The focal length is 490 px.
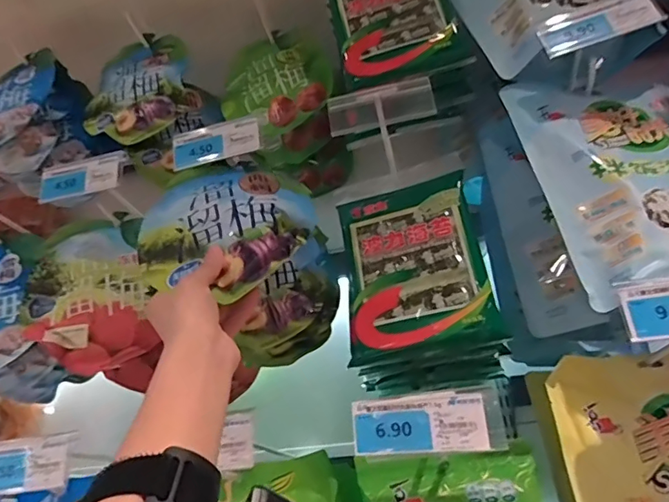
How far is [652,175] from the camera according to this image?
423mm

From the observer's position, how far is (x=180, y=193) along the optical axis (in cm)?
47.1

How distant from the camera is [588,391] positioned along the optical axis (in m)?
0.425

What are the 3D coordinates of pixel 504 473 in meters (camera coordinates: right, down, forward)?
(0.136, 0.178, 0.397)

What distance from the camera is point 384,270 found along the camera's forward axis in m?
0.503

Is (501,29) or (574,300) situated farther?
(501,29)

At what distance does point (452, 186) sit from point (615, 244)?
0.171 meters

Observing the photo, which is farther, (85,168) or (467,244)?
(85,168)

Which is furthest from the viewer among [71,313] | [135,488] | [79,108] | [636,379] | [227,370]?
[79,108]

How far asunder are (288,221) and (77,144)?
0.468 meters

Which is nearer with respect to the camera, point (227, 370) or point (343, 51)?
point (227, 370)

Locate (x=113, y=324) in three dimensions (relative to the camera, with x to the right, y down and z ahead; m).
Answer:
(-0.231, 0.077, 0.507)

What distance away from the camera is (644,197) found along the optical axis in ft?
1.325

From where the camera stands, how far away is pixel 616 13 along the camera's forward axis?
18.03 inches

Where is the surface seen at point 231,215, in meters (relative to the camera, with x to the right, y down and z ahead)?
(-0.091, -0.031, 0.429)

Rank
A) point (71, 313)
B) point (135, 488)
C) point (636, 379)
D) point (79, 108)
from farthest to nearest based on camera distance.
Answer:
point (79, 108) → point (71, 313) → point (636, 379) → point (135, 488)

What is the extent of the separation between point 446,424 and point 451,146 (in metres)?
0.465

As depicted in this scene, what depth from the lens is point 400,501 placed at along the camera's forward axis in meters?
0.396

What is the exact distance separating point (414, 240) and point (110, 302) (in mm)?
327

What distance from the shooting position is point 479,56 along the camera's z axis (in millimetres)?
541

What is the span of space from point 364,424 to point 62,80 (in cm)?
66.6

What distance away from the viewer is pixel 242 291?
0.390 metres

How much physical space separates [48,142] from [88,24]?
303 mm
